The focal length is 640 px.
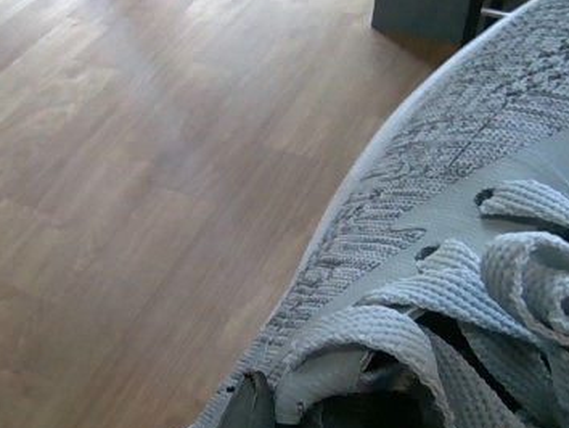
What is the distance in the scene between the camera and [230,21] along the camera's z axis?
3.837 feet

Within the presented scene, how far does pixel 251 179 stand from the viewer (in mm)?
874

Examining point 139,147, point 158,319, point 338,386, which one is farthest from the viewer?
point 139,147

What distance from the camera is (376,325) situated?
0.080 m

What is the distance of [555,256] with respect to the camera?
0.086 m

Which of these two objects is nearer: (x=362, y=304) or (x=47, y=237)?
(x=362, y=304)

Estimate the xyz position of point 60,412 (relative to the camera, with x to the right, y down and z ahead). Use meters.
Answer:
(-0.235, 0.208, 0.642)

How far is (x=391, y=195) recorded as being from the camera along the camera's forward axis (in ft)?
0.416

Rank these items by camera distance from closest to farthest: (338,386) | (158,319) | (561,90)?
(338,386) < (561,90) < (158,319)

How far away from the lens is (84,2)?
1.265 meters

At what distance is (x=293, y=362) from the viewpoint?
3.29 inches

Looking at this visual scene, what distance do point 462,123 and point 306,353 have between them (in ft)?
0.235

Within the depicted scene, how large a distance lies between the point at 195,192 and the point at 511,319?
2.600ft

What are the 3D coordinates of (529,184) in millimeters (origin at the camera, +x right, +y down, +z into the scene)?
(40, -5, 110)

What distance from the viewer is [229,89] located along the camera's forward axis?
1.019m

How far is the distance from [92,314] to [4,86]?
54.8 cm

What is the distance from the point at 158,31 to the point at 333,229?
1.110m

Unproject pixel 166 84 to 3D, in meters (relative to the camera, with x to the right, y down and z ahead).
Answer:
(-0.193, -0.210, 1.042)

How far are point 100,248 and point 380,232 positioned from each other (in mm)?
729

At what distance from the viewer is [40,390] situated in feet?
2.168

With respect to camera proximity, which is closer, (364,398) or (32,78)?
(364,398)

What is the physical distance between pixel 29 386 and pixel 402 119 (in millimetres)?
631
